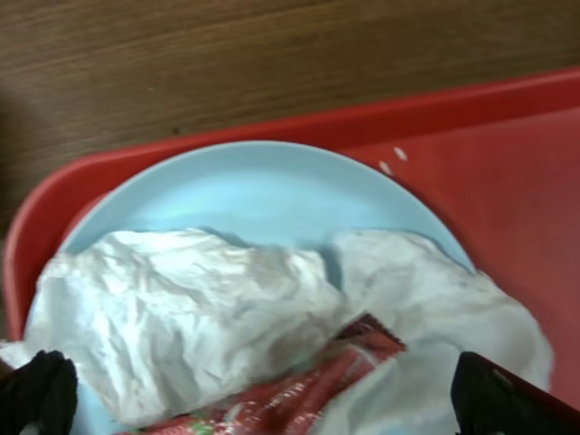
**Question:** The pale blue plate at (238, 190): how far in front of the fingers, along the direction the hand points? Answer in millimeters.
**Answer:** Still 86 mm.

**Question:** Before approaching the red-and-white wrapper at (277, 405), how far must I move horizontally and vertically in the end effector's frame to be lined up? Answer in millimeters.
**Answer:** You'd move 5 mm to the right and 39 mm down.

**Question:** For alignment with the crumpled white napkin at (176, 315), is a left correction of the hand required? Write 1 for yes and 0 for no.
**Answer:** 1

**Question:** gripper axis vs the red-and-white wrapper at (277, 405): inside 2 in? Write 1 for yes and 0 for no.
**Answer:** 1

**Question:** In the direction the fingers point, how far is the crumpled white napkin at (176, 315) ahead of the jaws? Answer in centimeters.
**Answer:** Approx. 6.1 cm.

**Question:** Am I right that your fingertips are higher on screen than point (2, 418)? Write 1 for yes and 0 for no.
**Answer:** 1.

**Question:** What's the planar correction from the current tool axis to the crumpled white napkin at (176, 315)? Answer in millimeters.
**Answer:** In the tool frame, pointing the fingers straight at the crumpled white napkin at (176, 315) calls for a shift of 34 mm to the left and 31 mm down.

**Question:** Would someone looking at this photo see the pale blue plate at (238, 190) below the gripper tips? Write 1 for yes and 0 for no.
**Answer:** 0.

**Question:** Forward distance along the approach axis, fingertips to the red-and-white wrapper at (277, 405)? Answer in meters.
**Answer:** 0.025 m more.

